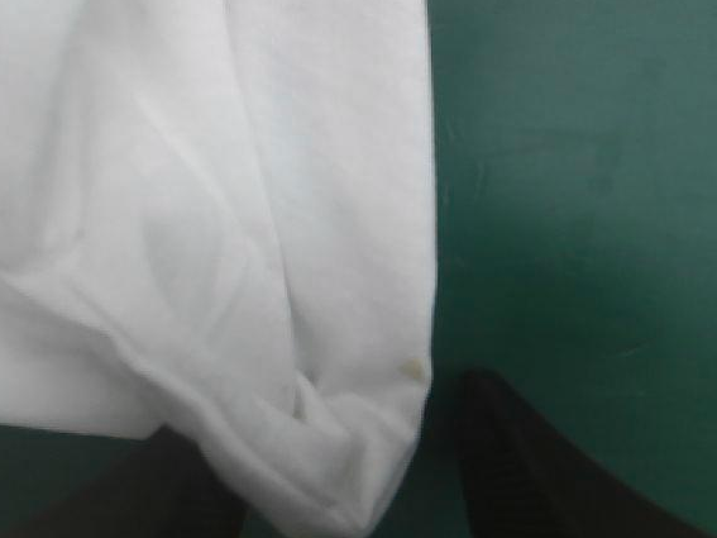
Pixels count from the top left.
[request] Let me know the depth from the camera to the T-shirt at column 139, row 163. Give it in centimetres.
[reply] Approx. 10 cm
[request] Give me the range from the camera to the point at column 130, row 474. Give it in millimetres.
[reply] Approx. 81 mm
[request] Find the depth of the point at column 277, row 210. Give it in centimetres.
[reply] Approx. 10 cm
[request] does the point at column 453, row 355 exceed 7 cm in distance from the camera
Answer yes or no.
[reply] Yes
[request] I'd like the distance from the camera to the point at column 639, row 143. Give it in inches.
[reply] Approx. 4 in
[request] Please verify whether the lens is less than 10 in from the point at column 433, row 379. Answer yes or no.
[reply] Yes
